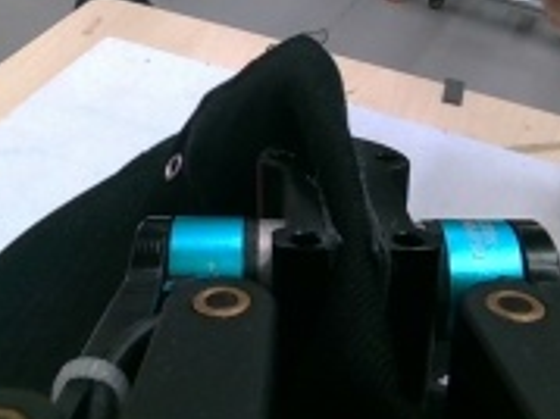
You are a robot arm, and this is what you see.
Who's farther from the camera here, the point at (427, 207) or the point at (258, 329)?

the point at (427, 207)

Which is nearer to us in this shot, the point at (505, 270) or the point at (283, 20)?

the point at (505, 270)

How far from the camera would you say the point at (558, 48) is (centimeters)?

roughly 203.8 cm

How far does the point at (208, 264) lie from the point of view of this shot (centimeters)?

roughly 8.7 cm

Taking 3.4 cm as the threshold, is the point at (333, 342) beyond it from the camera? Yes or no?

yes

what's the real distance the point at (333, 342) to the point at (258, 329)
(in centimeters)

roughly 1.8 cm

